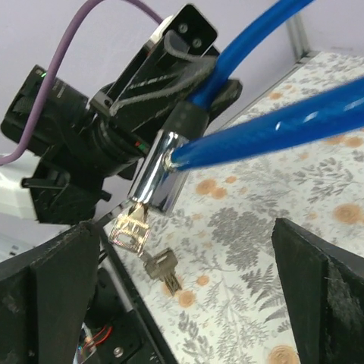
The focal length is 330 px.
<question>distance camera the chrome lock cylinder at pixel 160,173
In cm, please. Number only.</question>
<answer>16.5</answer>
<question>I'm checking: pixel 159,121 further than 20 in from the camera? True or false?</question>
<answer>False</answer>
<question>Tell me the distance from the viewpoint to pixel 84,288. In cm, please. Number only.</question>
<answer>12.6</answer>
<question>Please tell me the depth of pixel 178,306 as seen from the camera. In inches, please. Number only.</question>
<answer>20.5</answer>
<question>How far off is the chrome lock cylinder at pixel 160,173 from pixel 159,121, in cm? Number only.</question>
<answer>6.2</answer>
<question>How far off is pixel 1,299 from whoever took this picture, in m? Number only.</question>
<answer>0.072</answer>
